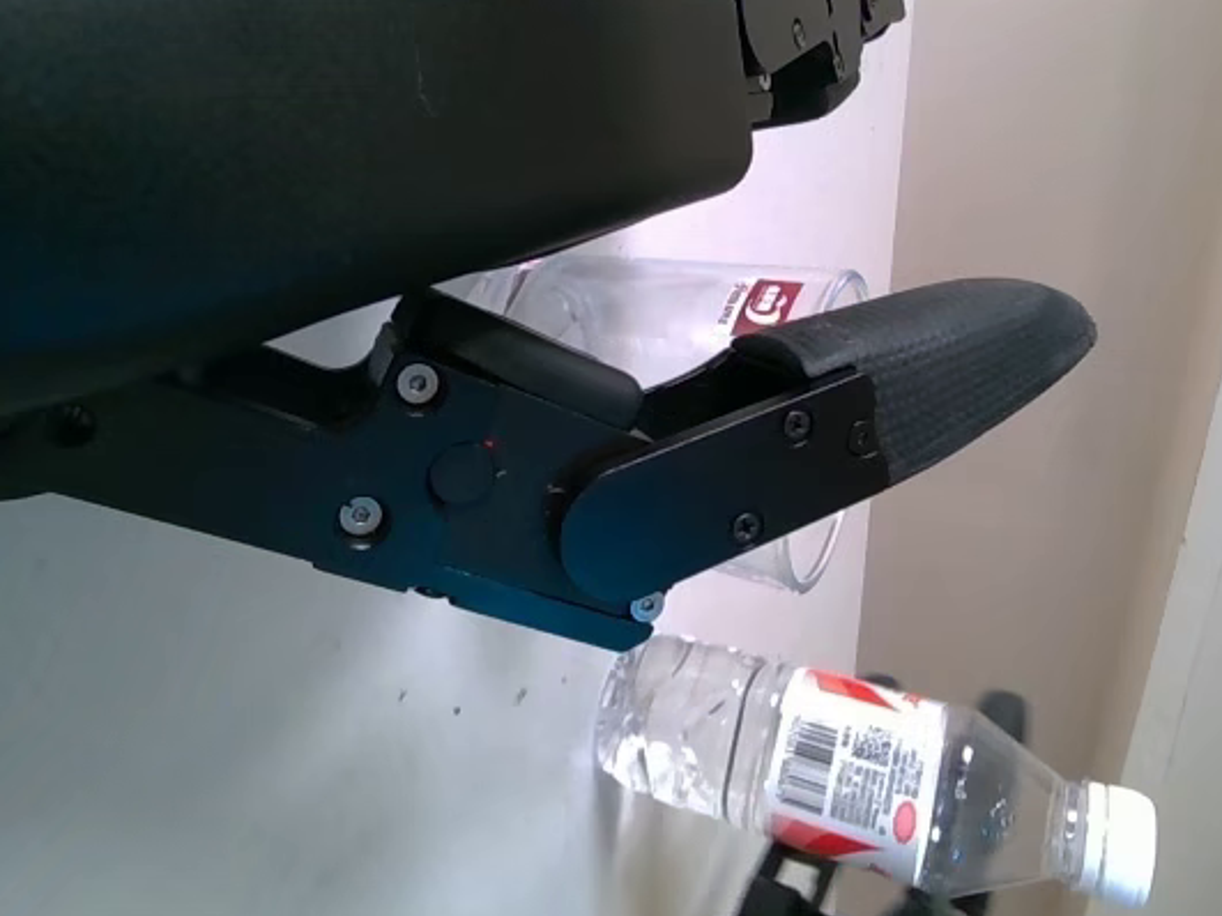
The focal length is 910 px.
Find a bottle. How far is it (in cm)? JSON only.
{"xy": [854, 765], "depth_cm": 28.9}
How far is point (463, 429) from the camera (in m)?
0.10
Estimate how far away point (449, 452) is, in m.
0.10
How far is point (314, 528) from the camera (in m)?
0.09
